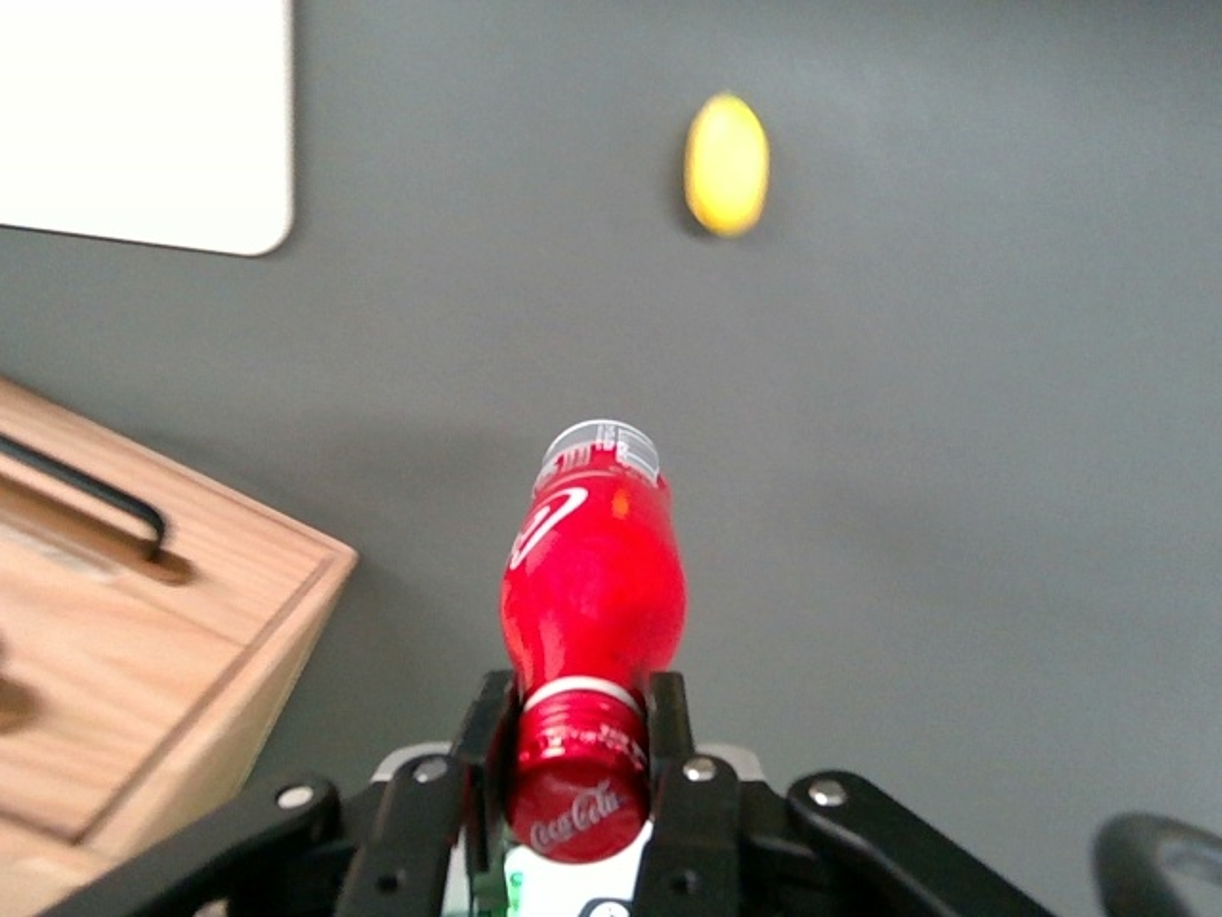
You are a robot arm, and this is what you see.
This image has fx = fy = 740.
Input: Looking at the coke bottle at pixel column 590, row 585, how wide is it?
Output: 1.6 in
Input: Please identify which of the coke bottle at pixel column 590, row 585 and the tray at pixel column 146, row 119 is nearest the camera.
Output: The coke bottle
